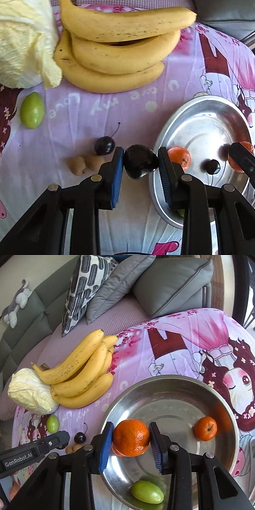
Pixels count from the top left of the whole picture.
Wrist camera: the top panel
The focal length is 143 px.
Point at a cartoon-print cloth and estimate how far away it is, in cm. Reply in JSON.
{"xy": [93, 106], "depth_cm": 20.1}
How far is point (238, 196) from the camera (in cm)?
5.3
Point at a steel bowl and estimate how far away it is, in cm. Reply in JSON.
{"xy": [198, 108], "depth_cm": 22.2}
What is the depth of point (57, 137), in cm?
17.9
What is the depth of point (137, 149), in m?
0.110
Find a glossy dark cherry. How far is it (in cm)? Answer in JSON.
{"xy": [140, 161], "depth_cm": 10.5}
